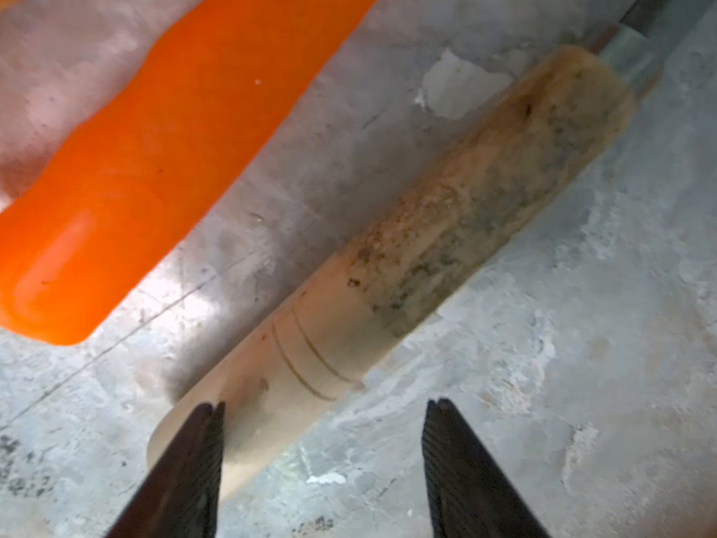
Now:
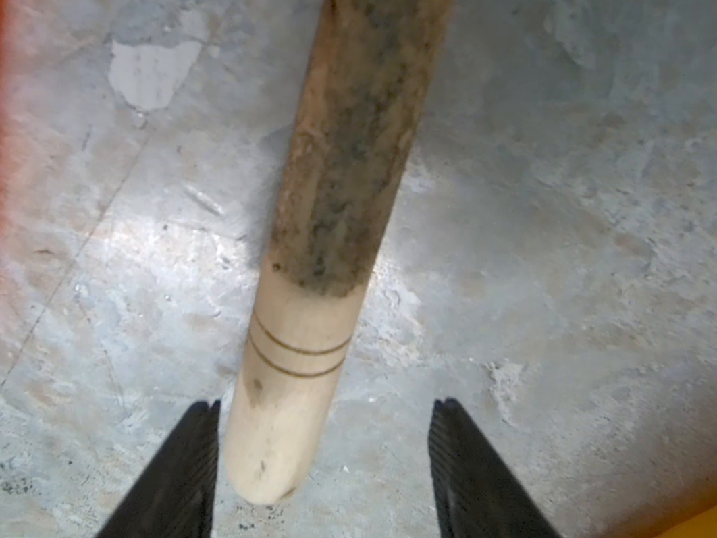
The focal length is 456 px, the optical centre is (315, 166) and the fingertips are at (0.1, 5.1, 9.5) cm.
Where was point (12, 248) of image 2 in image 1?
[226, 201]
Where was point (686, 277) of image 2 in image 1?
out of view
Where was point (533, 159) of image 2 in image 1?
[684, 258]
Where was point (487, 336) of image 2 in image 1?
[587, 399]
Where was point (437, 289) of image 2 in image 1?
[573, 347]
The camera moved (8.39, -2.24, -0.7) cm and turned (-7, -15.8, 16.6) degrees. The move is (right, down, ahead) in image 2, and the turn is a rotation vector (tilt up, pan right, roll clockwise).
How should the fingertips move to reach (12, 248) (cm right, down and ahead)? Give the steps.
Match in image 1: (226, 201)
Lens distortion: small
With the camera's turn undone = (226, 201) rotated by (7, 15.8, -16.6) degrees = (357, 151)
Disparity in x = 357 - 12 = 345 px
Pixels from centre = 357 - 315 = 42 px
Depth = (focal length * move right - pixels from centre * move ahead) / disparity = (456 * 8.39 - 42 * (-0.7)) / 345 = (3825.84 - (-29.4)) / 345 = 3855.24 / 345 = 11.2 cm
Right of the camera = (x - centre x) * depth / focal length = (12 - 315) * 11.2 / 456 = -7.4 cm
Down from the camera = (y - centre y) * depth / focal length = (248 - 166) * 11.2 / 456 = 2.0 cm
Offset = (right, down, depth) - fingertips = (-7.4, 2.0, 11.2) - (0.1, 5.1, 9.5) = (-7.5, -3.1, 1.7) cm
Would closing now pinch that exact spot? no
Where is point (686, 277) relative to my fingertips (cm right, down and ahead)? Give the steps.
Match in image 1: out of view, so can't triangulate
Depth ≈ 11.1 cm
Right of the camera ≈ 9.0 cm
Down from the camera ≈ 2.5 cm
Offset = (right, down, depth) - fingertips = (9.0, 2.5, 11.1) - (0.1, 5.1, 9.5) = (8.9, -2.6, 1.6) cm
Would closing now pinch that exact spot? no
